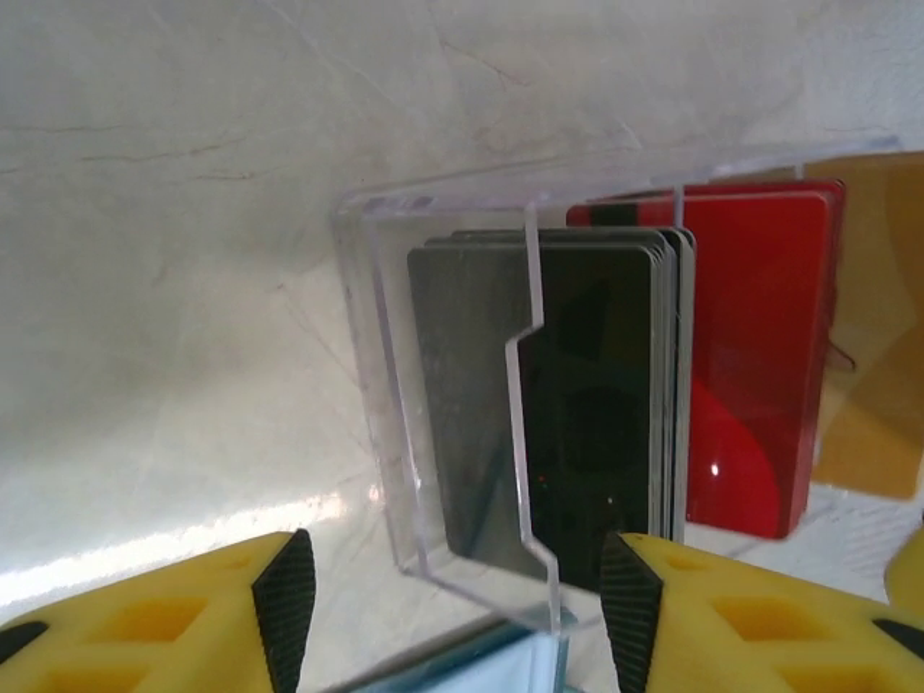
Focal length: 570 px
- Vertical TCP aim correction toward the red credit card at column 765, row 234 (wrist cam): up
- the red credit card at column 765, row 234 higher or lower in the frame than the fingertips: higher
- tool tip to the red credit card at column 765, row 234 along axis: 5 cm
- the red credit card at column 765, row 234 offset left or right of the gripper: right 6 cm
